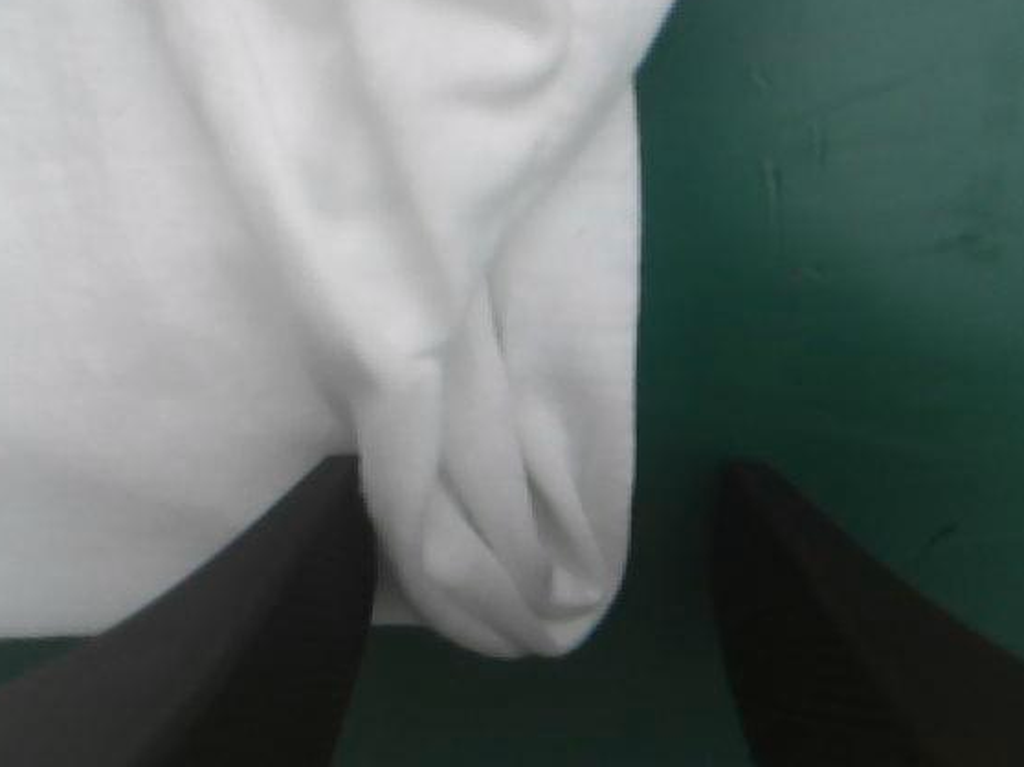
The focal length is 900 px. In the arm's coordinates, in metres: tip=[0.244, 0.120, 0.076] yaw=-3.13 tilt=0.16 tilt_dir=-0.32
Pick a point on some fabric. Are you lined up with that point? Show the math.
Fabric: pixel (294, 193)
Where the gripper would land: (545, 522)
Error right in the image ~ -0.027 m
Error up in the image ~ 0.046 m
Image right, in the arm's axes = (cos(yaw), sin(yaw)) = (cos(-3.13), sin(-3.13)) = (-1.000, -0.012)
Image up, in the arm's axes = (-sin(yaw), cos(yaw)) = (0.012, -1.000)
Move = error right * image right + error up * image up = -0.027 * (-1.000, -0.012) + 0.046 * (0.012, -1.000) = (0.028, -0.046) m
Goal = tip + move = (0.244, 0.120) + (0.028, -0.046) = (0.272, 0.074) m
Distance to move = sqrt(0.028**2 + (-0.046)**2) = 0.054 m
Lined up (within 0.02 m)? 0.054 >= 0.02, so no
